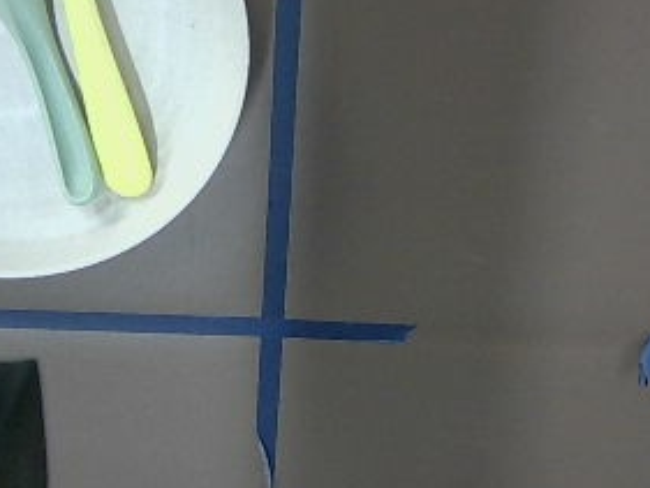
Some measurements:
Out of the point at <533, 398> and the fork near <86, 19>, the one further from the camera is the point at <533, 398>.
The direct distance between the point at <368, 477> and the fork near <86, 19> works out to 25.9 centimeters.
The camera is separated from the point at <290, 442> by 52.1 centimeters.
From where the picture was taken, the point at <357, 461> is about 52.7 centimeters away.
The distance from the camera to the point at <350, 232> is 46.8 centimeters.
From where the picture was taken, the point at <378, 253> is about 47.3 centimeters away.
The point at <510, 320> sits 49.1 centimeters from the camera.
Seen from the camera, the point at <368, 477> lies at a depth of 53.2 centimeters.
